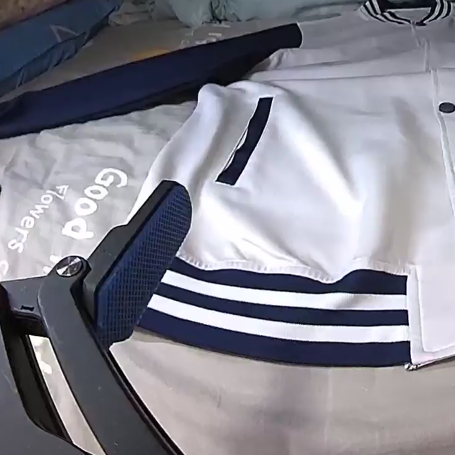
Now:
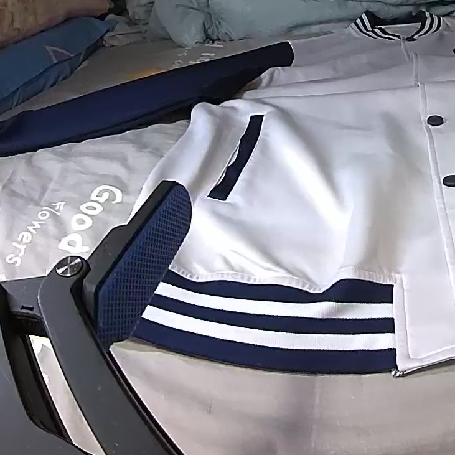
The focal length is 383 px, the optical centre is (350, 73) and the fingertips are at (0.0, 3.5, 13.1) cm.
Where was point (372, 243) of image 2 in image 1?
[386, 232]
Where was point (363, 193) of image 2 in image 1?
[376, 181]
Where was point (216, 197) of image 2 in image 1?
[225, 181]
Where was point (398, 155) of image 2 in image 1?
[411, 143]
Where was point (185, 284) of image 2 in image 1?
[194, 273]
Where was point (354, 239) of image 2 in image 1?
[367, 229]
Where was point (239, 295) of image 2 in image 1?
[249, 285]
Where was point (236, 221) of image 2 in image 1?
[245, 208]
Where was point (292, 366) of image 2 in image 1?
[304, 358]
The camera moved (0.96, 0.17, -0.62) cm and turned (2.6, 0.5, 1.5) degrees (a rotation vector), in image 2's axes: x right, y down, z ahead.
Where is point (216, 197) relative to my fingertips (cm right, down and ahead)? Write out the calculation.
Same point in image 1: (225, 181)
Lens distortion: too large to triangulate
Depth ≈ 30.3 cm
Right of the camera ≈ -11.5 cm
Down from the camera ≈ 10.6 cm
Offset = (right, down, depth) - fingertips = (-11.5, 10.6, 30.3) - (0.0, 3.5, 13.1) = (-11.5, 7.1, 17.2) cm
Is that point where the fingertips would close? no
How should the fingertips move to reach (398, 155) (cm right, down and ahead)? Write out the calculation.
Same point in image 1: (411, 143)
Lens distortion: small
With the camera's turn undone = (411, 143) rotated by (-2.6, -0.5, -1.5) degrees = (410, 159)
Parallax in x = 410 - 398 = 12 px
Pixels from centre = 410 - 350 = 60 px
Depth = (focal length · move right - pixels from centre · move ahead) / parallax = (383 · 0.96 - 60 · (-0.62)) / 12 = (367.68 - (-37.2)) / 12 = 404.88 / 12 = 33.7 cm
Right of the camera ≈ 4.4 cm
Down from the camera ≈ 7.5 cm
Offset = (right, down, depth) - fingertips = (4.4, 7.5, 33.7) - (0.0, 3.5, 13.1) = (4.4, 4.0, 20.6) cm
Is that point where the fingertips would close? no
